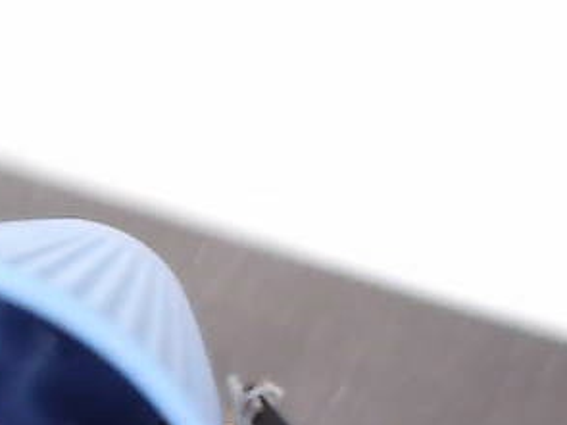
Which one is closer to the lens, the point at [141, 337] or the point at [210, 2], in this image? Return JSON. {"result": "point at [141, 337]"}
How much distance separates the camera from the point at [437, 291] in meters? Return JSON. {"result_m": 0.936}
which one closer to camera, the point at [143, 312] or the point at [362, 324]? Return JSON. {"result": "point at [143, 312]"}
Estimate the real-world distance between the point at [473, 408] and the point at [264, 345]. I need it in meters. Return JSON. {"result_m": 0.201}
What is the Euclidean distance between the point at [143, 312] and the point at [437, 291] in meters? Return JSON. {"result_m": 0.838}
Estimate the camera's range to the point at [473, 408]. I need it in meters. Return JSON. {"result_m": 0.798}
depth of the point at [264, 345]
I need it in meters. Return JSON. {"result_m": 0.831}
